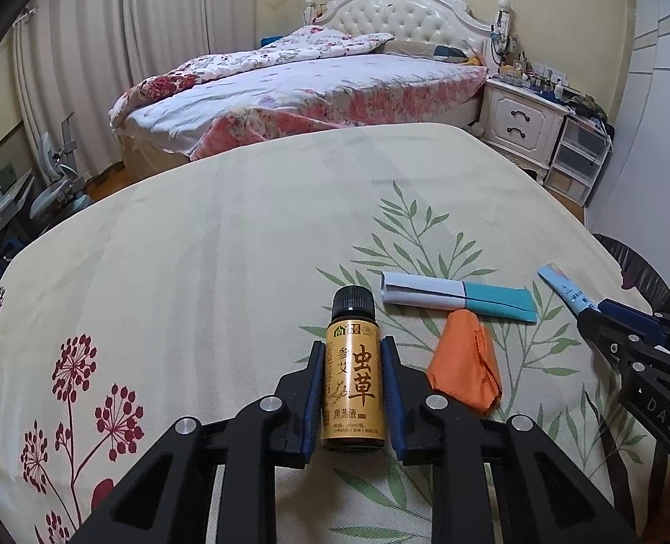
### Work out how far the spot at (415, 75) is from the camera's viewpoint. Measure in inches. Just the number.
33.9

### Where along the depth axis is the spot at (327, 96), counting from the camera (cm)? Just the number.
58.4

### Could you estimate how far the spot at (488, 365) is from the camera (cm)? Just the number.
10.6

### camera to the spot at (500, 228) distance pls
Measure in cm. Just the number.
19.0

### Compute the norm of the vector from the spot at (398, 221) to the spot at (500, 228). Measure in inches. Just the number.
3.2

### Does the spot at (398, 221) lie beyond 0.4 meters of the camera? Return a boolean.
false

